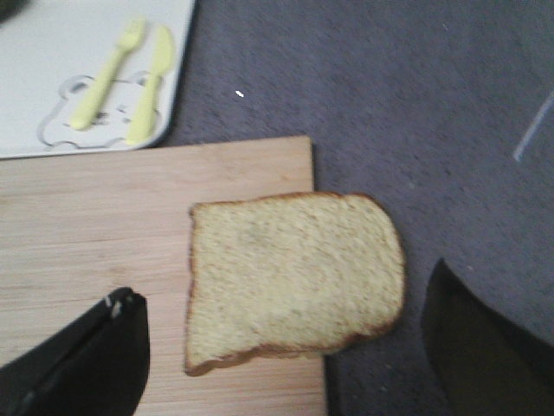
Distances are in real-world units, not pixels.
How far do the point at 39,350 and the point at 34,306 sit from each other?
25.8 cm

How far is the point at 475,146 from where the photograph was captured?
0.359m

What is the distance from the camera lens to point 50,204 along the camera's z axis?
0.348m

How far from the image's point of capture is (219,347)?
26.3cm

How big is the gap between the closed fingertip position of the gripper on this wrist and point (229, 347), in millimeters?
160

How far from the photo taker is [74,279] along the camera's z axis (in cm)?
31.2

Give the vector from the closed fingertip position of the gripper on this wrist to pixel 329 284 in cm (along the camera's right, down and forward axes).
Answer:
(3.2, 2.4, 15.9)

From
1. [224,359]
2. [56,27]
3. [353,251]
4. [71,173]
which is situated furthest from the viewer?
[56,27]

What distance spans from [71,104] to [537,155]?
0.425m

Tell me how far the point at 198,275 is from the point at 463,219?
0.201 m

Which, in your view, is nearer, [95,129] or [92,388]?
[92,388]

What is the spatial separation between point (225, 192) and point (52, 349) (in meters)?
0.258

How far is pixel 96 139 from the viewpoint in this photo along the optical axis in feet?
1.304

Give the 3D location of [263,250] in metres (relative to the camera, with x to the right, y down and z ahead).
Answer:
(-0.007, 0.036, 0.293)

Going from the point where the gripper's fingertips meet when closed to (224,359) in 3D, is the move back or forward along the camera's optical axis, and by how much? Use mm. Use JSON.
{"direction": "forward", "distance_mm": 144}

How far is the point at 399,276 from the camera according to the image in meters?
0.275

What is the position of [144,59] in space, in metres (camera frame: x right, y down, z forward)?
(-0.137, -0.146, 0.451)

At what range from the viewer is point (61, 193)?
1.156 ft

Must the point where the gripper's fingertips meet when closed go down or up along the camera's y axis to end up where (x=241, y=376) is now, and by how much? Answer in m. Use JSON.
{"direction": "down", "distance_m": 0.080}

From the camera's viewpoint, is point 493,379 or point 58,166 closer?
point 493,379

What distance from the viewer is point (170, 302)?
11.76 inches

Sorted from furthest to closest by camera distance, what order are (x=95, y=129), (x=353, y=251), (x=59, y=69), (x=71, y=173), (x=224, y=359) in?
1. (x=59, y=69)
2. (x=95, y=129)
3. (x=71, y=173)
4. (x=353, y=251)
5. (x=224, y=359)

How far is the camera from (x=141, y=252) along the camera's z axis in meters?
0.319

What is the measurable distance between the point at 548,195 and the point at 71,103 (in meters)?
0.431

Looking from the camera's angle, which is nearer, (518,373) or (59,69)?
(518,373)

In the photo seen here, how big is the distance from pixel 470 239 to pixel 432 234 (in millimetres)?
27

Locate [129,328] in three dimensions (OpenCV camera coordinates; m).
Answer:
(-0.035, 0.032, 0.105)
